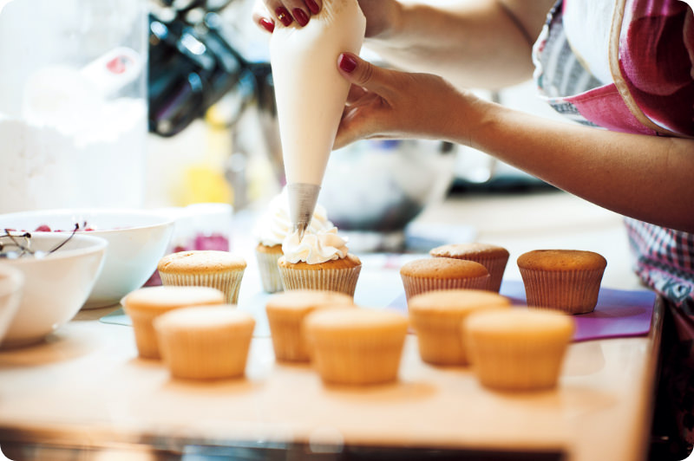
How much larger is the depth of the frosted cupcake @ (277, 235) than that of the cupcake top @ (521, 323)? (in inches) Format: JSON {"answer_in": 12}
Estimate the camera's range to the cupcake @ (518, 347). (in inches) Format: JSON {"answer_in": 26}
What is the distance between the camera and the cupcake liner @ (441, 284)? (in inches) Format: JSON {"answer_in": 32}
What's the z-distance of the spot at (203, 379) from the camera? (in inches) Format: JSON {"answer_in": 27}
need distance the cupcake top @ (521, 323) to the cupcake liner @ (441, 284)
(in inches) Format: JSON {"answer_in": 7}
